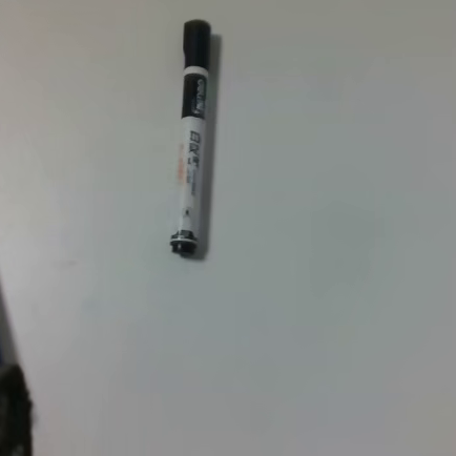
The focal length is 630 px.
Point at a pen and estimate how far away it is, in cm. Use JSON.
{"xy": [198, 30], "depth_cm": 38.0}
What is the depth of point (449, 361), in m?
0.35
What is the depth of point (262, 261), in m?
0.36
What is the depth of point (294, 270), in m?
0.36
